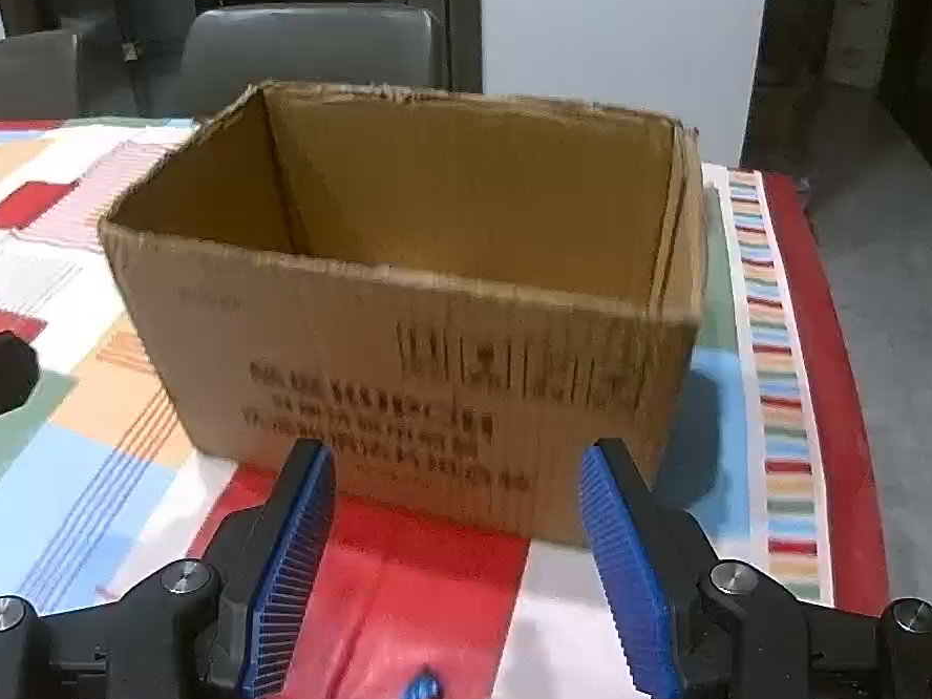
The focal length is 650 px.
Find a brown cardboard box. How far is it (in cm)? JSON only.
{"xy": [445, 288], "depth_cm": 19.6}
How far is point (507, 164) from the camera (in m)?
0.329
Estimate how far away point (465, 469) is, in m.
0.256
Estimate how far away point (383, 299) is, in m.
0.206
